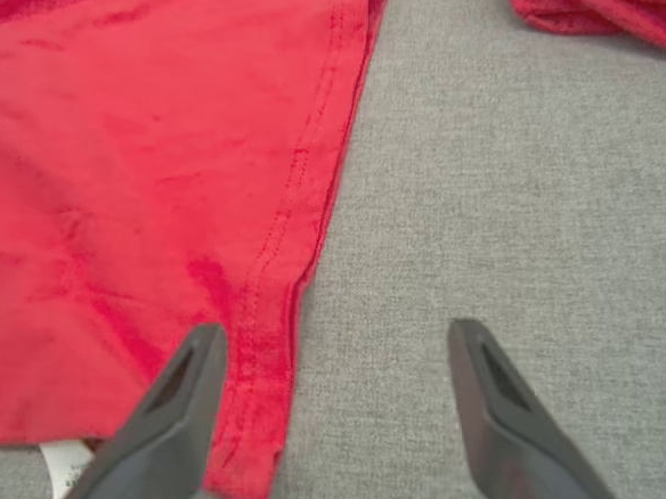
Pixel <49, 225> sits 20.2 cm from the camera.
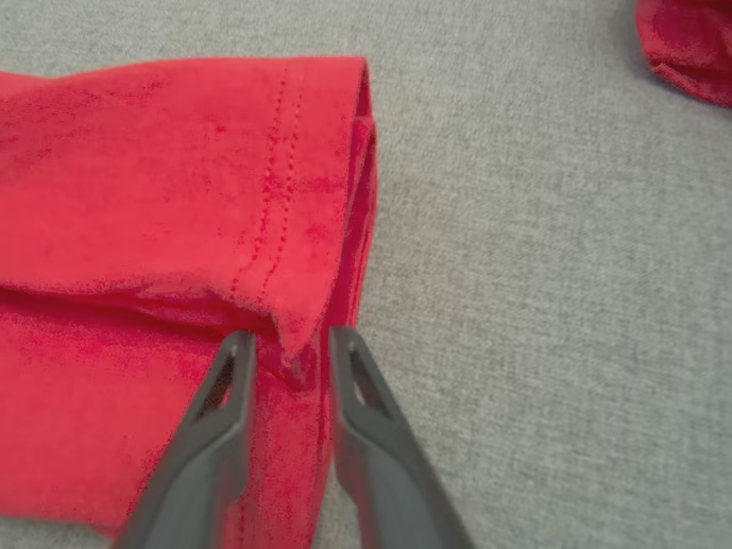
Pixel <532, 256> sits 13.8 cm from the camera.
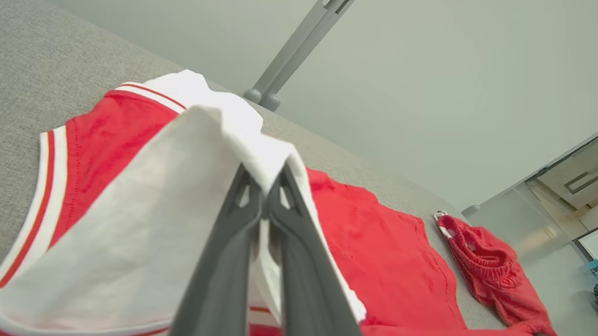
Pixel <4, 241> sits 13.5 cm from the camera.
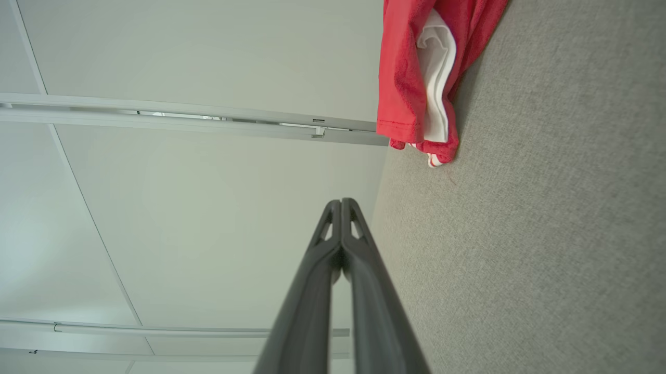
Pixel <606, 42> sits 10.7 cm from the camera.
